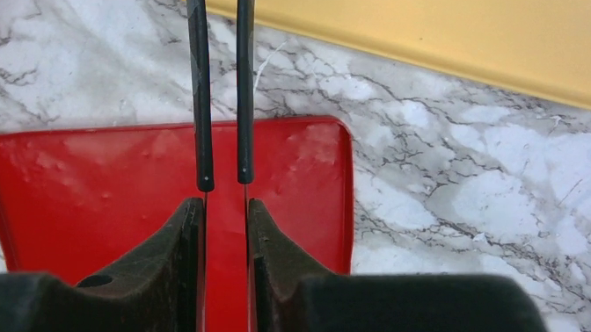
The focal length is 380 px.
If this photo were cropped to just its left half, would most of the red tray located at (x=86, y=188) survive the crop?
yes
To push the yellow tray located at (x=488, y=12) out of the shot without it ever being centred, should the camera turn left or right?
left
